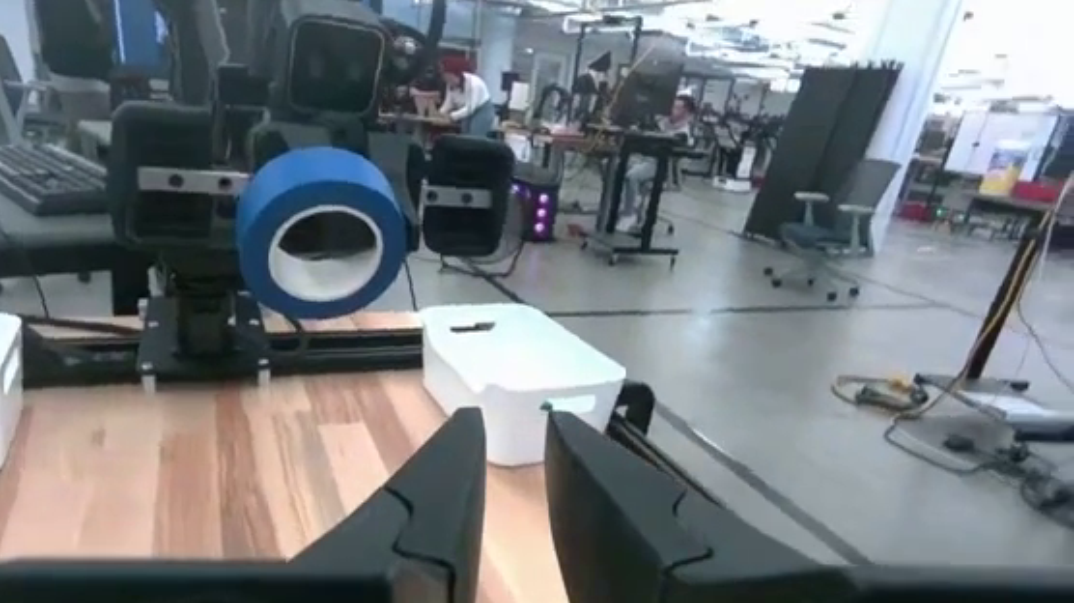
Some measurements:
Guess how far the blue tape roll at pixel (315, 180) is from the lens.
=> Looks like 21.1 centimetres.
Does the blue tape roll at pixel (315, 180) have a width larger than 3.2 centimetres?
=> Yes.
